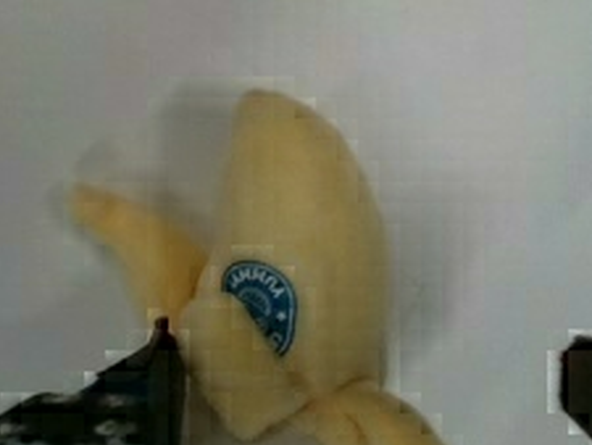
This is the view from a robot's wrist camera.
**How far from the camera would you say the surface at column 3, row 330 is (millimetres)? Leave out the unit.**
176

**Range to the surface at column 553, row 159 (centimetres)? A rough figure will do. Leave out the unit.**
18

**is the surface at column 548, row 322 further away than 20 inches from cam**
No

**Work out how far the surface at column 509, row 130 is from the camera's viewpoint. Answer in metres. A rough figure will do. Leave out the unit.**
0.18

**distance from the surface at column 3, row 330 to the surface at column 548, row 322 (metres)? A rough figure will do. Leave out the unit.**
0.12

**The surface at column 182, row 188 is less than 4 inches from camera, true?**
No

